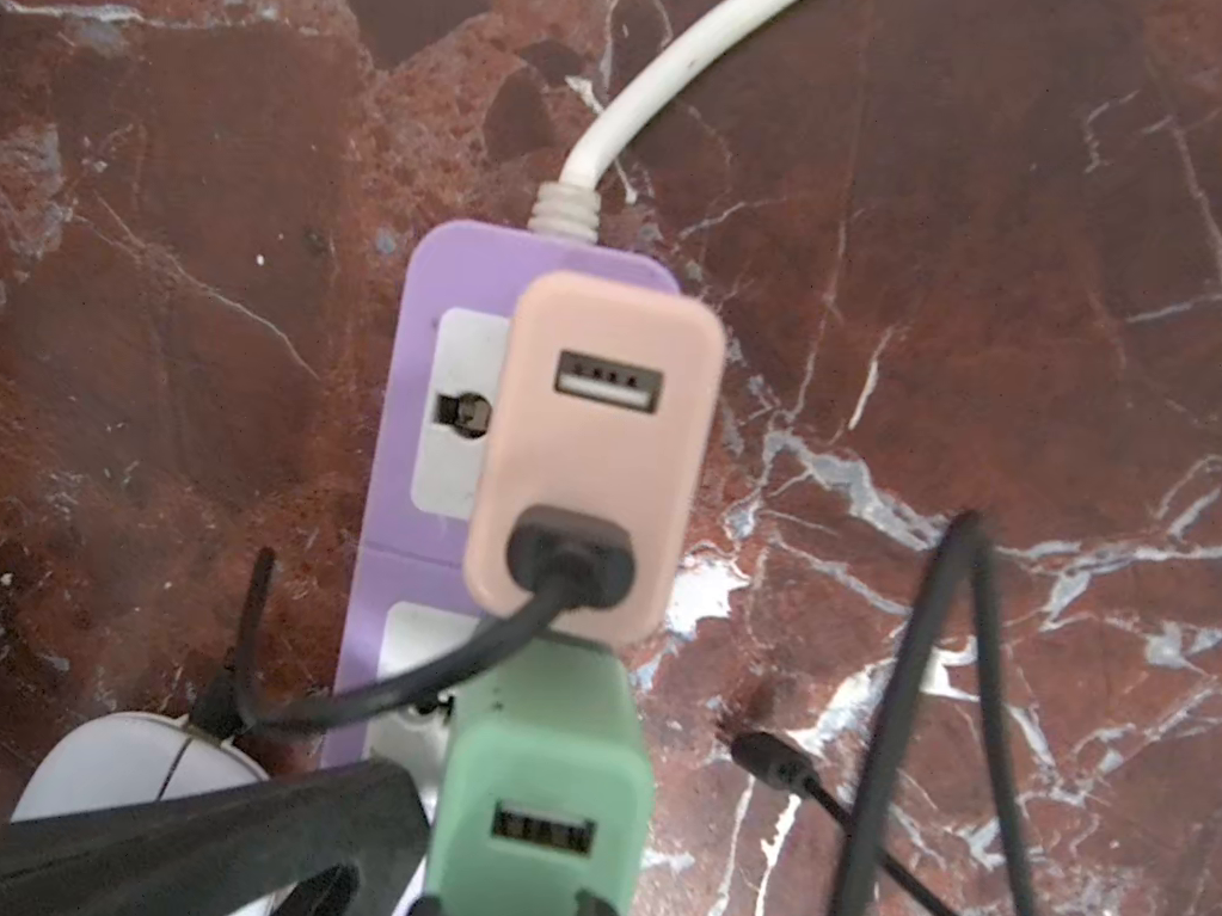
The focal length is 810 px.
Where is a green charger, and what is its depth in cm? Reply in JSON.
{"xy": [544, 807], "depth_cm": 8.9}
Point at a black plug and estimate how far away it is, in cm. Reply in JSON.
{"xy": [559, 543], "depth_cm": 9.0}
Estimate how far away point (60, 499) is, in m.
0.180
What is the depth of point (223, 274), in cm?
17.3
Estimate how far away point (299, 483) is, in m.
0.176
